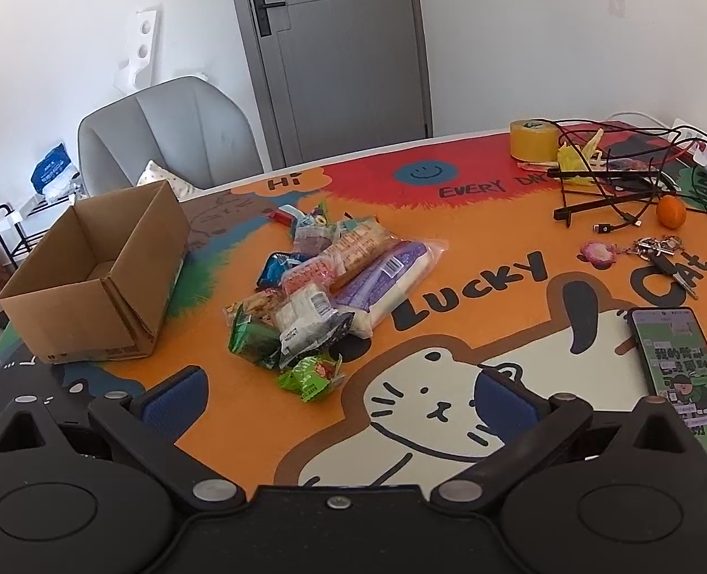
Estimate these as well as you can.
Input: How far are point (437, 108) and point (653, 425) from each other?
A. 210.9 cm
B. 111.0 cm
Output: A
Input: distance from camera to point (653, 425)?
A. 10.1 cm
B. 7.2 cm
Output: B
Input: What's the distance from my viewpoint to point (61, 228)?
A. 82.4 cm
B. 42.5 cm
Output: B
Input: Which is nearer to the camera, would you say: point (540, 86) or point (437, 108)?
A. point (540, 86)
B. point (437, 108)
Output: A
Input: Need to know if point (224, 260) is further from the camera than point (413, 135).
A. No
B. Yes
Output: A
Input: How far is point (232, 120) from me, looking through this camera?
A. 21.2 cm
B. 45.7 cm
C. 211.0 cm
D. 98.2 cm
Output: D
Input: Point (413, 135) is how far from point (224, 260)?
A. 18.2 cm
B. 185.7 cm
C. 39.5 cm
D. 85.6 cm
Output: B
